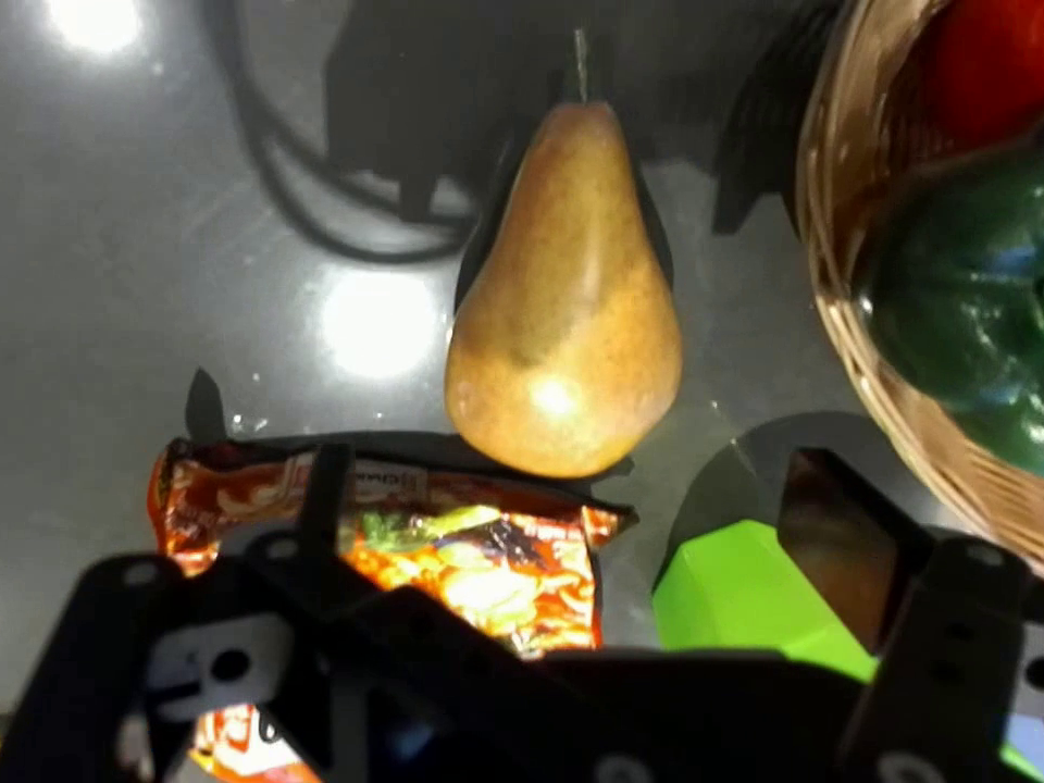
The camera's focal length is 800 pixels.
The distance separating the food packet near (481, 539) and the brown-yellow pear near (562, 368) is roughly 77 millimeters.
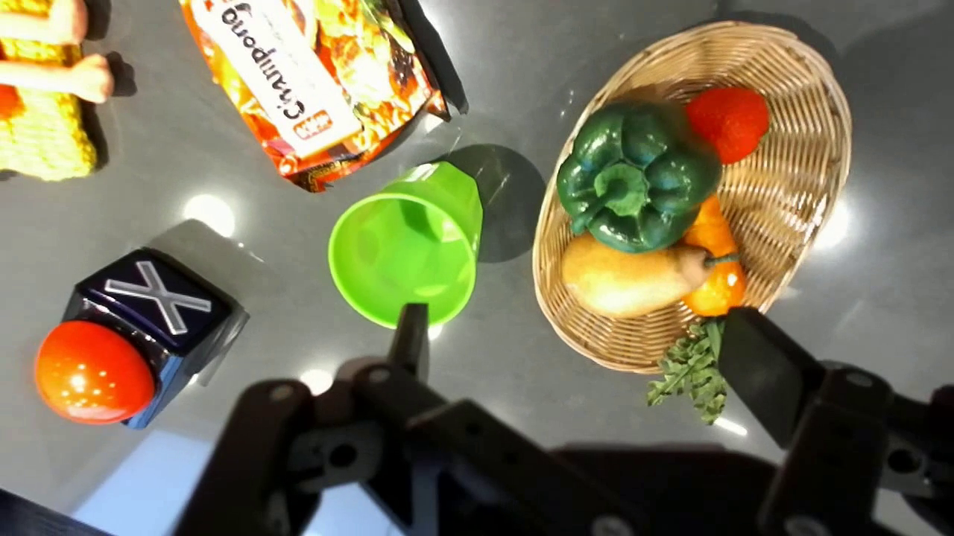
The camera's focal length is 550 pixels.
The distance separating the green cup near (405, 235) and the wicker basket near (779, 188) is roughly 258 millimeters.
